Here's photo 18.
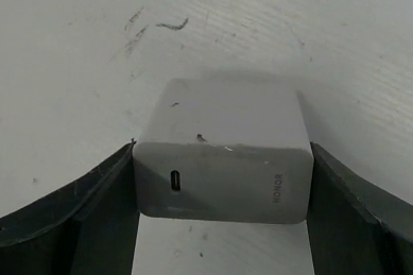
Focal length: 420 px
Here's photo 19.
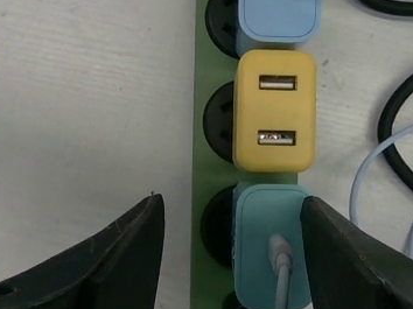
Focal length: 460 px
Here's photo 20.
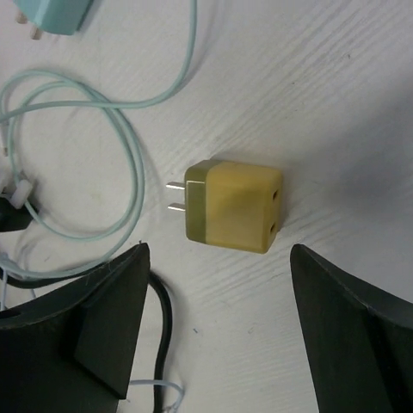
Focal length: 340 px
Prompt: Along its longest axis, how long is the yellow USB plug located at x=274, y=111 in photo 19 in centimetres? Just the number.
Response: 3.9

